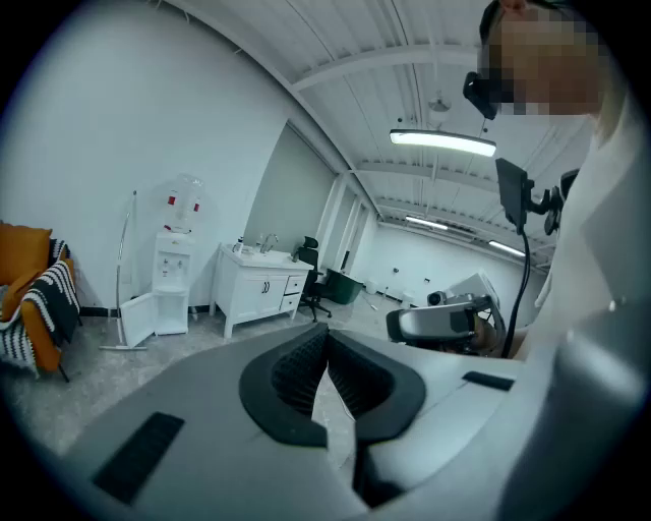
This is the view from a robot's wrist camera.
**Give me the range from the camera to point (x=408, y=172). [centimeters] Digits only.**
238.9

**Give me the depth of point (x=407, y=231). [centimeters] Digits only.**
485.4

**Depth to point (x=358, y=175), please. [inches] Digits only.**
122.8

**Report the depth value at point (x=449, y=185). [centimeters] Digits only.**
243.4

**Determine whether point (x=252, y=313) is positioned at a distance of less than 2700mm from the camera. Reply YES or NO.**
YES.

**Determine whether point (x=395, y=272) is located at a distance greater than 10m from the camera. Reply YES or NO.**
NO.

